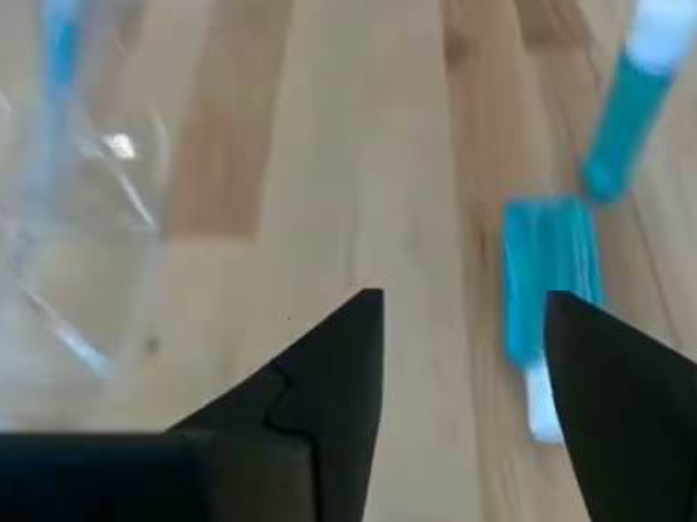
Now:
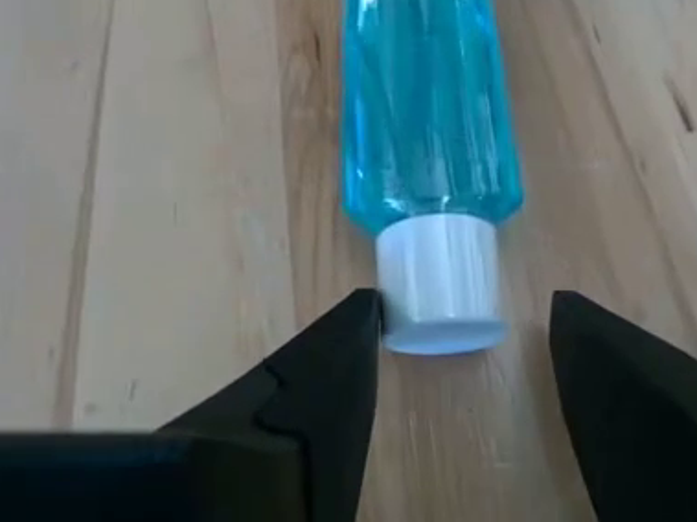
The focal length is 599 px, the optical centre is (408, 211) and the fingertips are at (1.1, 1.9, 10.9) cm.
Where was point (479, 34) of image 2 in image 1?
[587, 251]
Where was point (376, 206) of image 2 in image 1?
[527, 349]
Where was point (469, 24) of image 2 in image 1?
[581, 245]
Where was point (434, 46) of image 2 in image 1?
[558, 253]
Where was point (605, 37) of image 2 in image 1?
[663, 252]
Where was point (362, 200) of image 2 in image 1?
[517, 344]
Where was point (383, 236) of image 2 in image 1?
[529, 371]
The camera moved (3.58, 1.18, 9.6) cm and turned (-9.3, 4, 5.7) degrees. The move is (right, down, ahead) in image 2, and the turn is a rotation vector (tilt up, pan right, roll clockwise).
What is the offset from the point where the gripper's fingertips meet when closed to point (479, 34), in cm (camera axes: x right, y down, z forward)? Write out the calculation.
Same point in image 1: (587, 251)
Lens distortion: small
With the camera's turn undone = (587, 251) rotated by (9.3, -4, -5.7) degrees = (541, 138)
Disparity in y = 138 - 34 = 104 px
Pixels from centre = 138 - 211 = -73 px
Depth = (focal length × move down - pixels from centre × move ahead) / disparity = (599 × 1.18 - (-73) × 9.6) / 104 = (706.82 - (-700.8)) / 104 = 1407.62 / 104 = 13.5 cm
Right of the camera = (x - centre x) × depth / focal length = (479 - 408) × 13.5 / 599 = 1.6 cm
Down from the camera = (y - centre y) × depth / focal length = (34 - 211) × 13.5 / 599 = -4.0 cm
Offset = (right, down, depth) - fingertips = (1.6, -4.0, 13.5) - (1.1, 1.9, 10.9) = (0.5, -5.9, 2.6) cm
Would the fingertips close on that exact spot? no
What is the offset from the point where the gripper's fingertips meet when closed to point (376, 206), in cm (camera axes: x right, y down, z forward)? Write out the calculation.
Same point in image 1: (527, 349)
Lens distortion: small
With the camera's turn undone = (527, 349) rotated by (9.3, -4, -5.7) degrees = (490, 239)
Disparity in x = 490 - 376 = 114 px
Pixels from centre = 490 - 408 = 82 px
Depth = (focal length × move right - pixels from centre × move ahead) / disparity = (599 × 3.58 - 82 × 9.6) / 114 = (2144.42 - 787.2) / 114 = 1357.22 / 114 = 11.9 cm
Right of the camera = (x - centre x) × depth / focal length = (376 - 408) × 11.9 / 599 = -0.6 cm
Down from the camera = (y - centre y) × depth / focal length = (206 - 211) × 11.9 / 599 = -0.1 cm
Offset = (right, down, depth) - fingertips = (-0.6, -0.1, 11.9) - (1.1, 1.9, 10.9) = (-1.7, -2.0, 1.0) cm
Would the fingertips close on that exact spot? no
